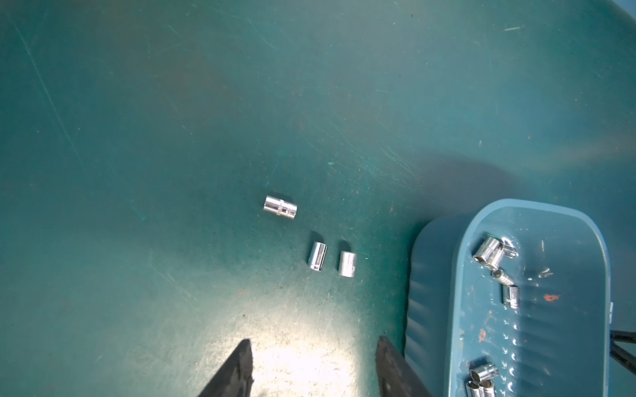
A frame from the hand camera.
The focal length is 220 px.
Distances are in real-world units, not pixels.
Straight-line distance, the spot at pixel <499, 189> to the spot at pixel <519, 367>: 17 cm.
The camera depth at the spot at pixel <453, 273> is 15 cm.
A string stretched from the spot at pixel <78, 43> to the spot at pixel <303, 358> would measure 26 cm.
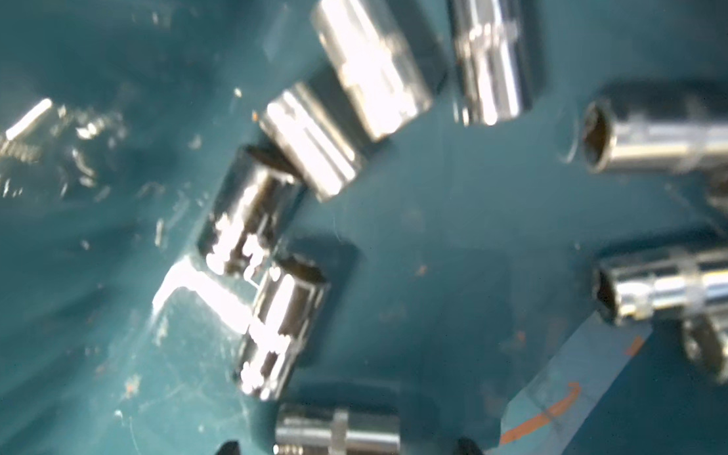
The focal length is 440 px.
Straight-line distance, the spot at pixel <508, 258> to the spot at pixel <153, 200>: 7 cm.
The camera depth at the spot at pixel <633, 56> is 8 cm.
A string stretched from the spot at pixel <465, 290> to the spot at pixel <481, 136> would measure 3 cm.
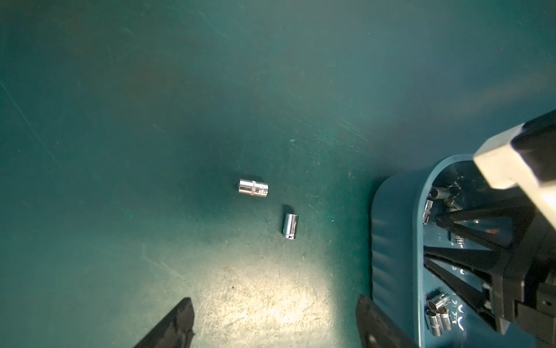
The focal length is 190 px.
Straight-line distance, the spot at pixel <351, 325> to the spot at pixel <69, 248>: 25 cm.
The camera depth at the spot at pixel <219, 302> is 16 cm.
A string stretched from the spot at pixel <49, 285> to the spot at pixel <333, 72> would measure 28 cm.
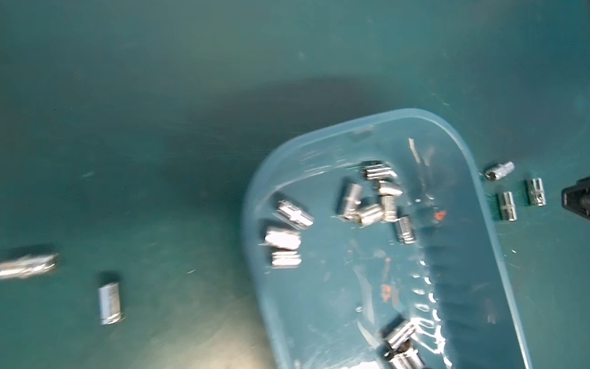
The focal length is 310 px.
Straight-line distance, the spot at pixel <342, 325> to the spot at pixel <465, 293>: 9 cm.
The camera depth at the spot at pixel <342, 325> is 23 cm.
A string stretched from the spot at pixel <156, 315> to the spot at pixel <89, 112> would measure 13 cm.
